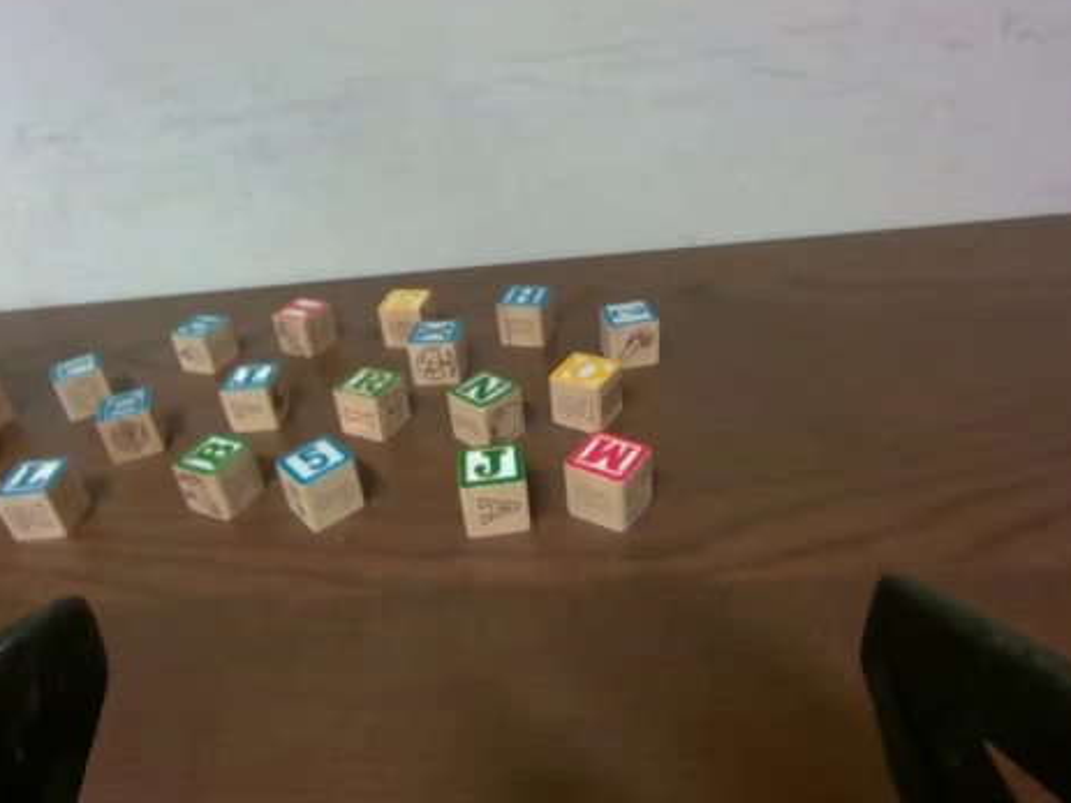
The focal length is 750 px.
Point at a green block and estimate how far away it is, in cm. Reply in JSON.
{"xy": [491, 466], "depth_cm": 34.0}
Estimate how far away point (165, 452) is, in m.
0.443
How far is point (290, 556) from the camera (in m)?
0.355
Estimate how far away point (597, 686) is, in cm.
27.3
